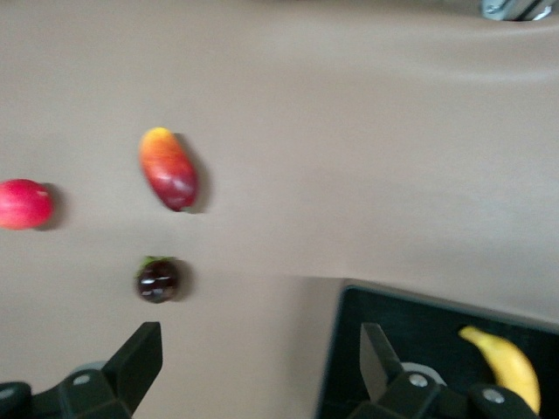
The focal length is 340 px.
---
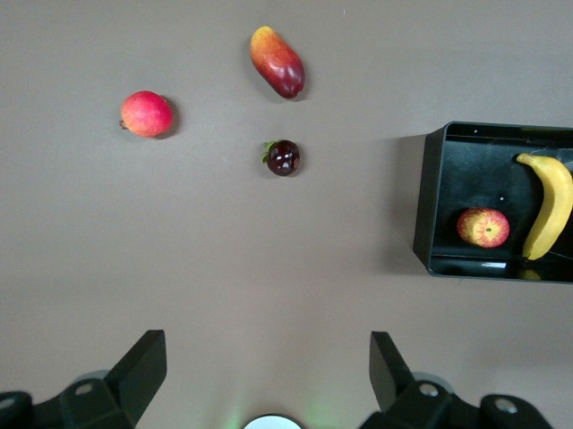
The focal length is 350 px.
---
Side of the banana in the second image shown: right.
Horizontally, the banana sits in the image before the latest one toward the right.
